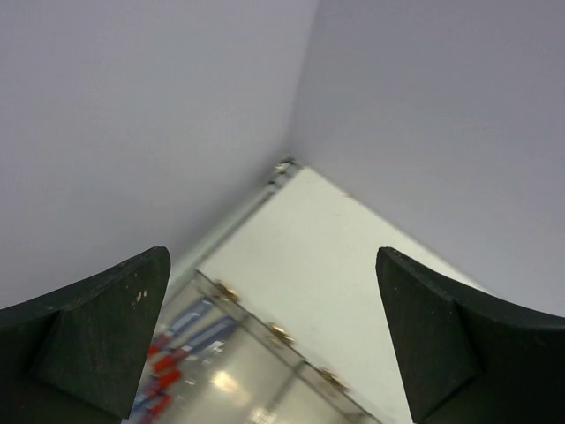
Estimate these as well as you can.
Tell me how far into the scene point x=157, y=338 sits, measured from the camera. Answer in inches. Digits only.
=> 16.2
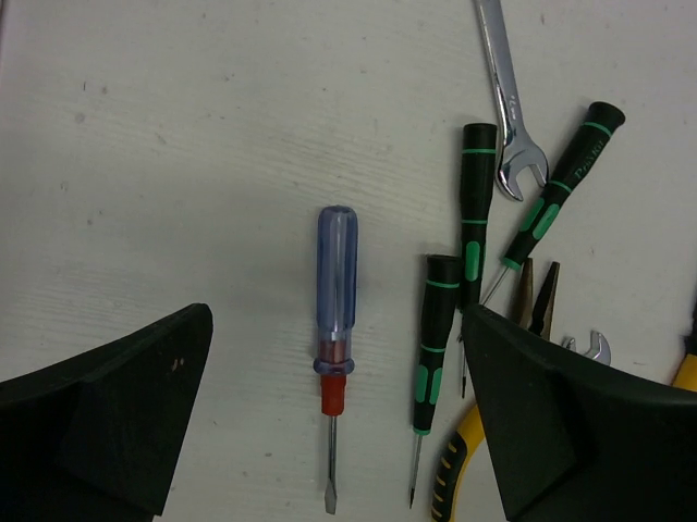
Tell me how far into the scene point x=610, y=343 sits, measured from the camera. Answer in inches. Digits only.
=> 9.9
